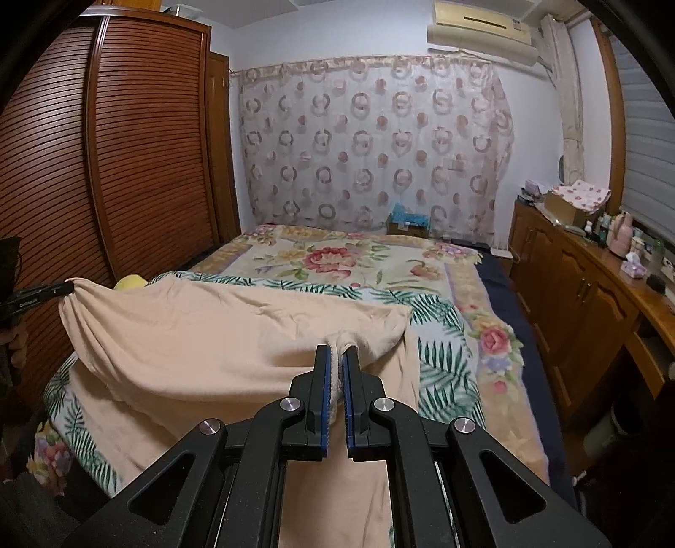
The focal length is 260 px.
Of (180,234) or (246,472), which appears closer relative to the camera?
(246,472)

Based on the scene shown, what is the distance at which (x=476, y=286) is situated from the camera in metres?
0.967

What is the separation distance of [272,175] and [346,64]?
113.9 centimetres

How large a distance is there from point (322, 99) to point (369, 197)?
891mm

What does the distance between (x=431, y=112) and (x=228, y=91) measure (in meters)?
1.635

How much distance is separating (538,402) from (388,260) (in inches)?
33.67

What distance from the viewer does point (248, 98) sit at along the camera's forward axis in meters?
1.723

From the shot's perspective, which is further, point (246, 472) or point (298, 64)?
point (298, 64)

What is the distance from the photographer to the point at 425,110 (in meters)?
1.519

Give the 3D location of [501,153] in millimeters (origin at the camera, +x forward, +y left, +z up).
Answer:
(1505, -1259, 1022)

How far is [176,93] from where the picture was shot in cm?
76.9

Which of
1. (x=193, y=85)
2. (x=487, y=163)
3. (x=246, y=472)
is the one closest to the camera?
(x=246, y=472)

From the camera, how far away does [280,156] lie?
1947 millimetres

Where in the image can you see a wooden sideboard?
[590, 286]

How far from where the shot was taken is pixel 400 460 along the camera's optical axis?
52 millimetres

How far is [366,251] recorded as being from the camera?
1241 mm

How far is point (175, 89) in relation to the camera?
75.4 cm

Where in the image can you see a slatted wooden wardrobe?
(105, 147)

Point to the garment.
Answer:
(201, 337)

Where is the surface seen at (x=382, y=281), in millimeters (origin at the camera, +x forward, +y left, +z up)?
(1001, -175, 22)
